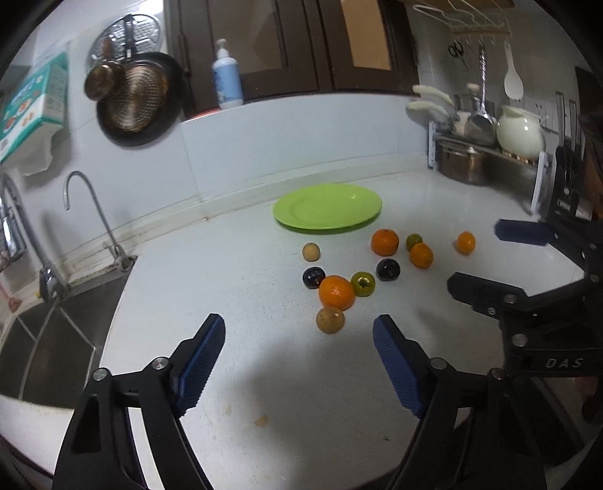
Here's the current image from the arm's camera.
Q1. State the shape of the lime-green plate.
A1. The plate looks oval from this angle.

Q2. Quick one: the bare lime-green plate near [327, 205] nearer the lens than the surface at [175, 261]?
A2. No

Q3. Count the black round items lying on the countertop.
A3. There are two black round items on the countertop.

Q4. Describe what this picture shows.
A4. A kitchen counter with a sink on the left holds a green plate and a scatter of small round fruit-like items, with cookware around it and black gripper jaws in the foreground.

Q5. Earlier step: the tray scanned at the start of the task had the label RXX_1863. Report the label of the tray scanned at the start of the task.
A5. The tray's label was RXX_1863.

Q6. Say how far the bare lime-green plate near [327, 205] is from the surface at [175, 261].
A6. Around 0.320 meters, point to point.

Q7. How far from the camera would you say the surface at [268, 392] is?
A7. Its depth is about 0.180 meters.

